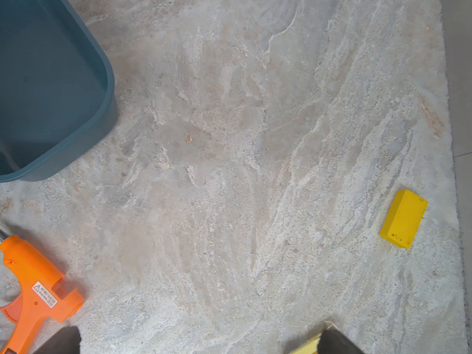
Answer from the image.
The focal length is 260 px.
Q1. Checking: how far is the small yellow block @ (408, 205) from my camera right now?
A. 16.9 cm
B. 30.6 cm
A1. B. 30.6 cm

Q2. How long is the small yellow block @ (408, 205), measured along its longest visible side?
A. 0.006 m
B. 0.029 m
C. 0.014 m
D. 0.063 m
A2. D. 0.063 m

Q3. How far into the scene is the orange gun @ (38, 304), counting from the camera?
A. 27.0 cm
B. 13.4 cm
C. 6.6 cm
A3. A. 27.0 cm

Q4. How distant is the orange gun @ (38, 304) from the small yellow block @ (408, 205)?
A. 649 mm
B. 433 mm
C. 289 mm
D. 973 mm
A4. B. 433 mm

